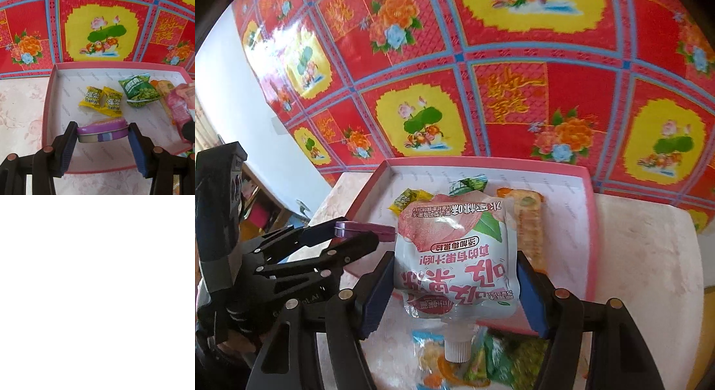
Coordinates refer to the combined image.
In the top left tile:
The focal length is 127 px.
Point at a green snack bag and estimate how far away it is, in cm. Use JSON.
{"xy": [138, 90], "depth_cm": 19.5}
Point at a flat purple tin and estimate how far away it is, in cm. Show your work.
Position in the image: (101, 133)
Edges: (77, 135), (128, 126)
Apparent span = √((128 - 77)² + (135 - 126)²) = 52 px
Real span ≈ 4.5 cm
Distance from the camera = focal length · real span / apparent span = 127 · 4.5 / 52 = 11.0 cm
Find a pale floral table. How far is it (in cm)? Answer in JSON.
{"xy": [9, 116], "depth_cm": 16.7}
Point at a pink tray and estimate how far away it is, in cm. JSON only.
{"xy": [45, 114], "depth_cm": 15.2}
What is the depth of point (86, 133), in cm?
10.2
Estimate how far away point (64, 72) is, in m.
0.222
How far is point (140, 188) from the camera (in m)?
0.127
